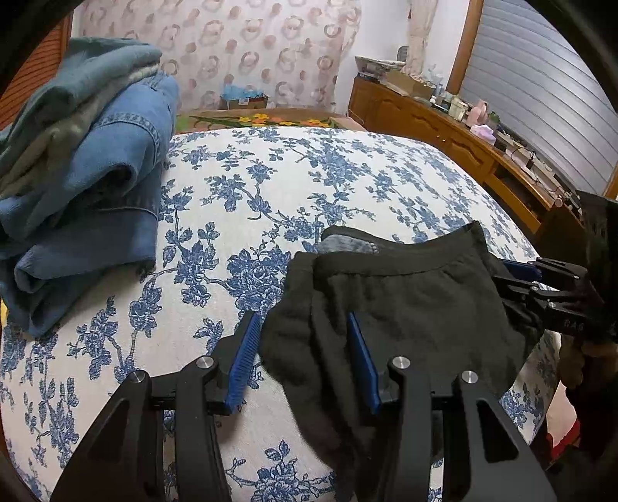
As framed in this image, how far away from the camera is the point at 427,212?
23.0cm

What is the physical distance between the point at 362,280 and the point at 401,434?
96mm

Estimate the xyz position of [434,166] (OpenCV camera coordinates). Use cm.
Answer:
(21.7, -15.3, 33.0)

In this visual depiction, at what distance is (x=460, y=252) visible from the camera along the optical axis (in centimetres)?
16.8

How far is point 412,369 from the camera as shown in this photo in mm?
69

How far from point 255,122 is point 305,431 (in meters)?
1.122

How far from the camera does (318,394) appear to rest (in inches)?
4.04

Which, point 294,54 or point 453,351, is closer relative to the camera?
point 453,351

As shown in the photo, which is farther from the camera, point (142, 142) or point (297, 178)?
point (297, 178)

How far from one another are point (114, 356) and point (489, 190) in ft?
4.991

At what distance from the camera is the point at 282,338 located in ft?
0.386

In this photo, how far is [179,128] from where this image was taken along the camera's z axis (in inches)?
31.72

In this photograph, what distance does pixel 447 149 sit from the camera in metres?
1.150

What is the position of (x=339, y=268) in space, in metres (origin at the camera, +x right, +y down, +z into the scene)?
(0.020, 0.005, 0.134)

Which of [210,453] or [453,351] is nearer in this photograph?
[210,453]

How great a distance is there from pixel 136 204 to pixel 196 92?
6.164 feet

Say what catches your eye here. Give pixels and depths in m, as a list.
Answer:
- blue-flowered bedspread (309, 173): 0.236 m

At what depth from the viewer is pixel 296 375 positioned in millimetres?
107
